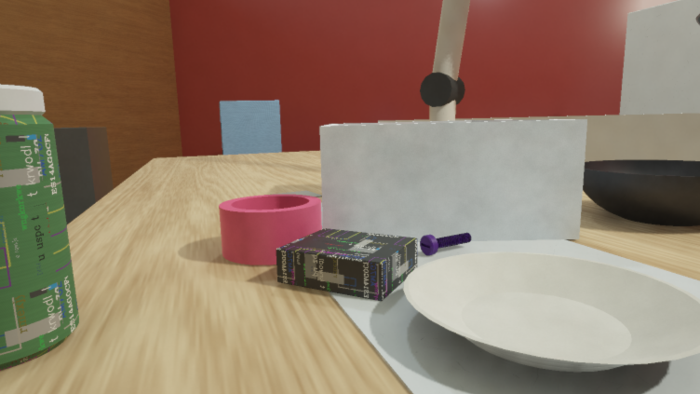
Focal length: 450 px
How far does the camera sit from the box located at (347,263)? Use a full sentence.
The distance from the camera to the box located at (347,263) is 32.0 centimetres.
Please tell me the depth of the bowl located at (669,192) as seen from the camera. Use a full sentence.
Relative to the camera, the bowl located at (669,192) sits at a depth of 47.1 centimetres.
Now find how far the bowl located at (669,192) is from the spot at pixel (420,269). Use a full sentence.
Between the spot at pixel (420,269) and the bowl located at (669,192), the distance is 32.7 centimetres.
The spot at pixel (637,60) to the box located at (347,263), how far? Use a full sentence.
The 3D distance between the spot at pixel (637,60) and the box located at (347,263) comes to 229.6 centimetres.
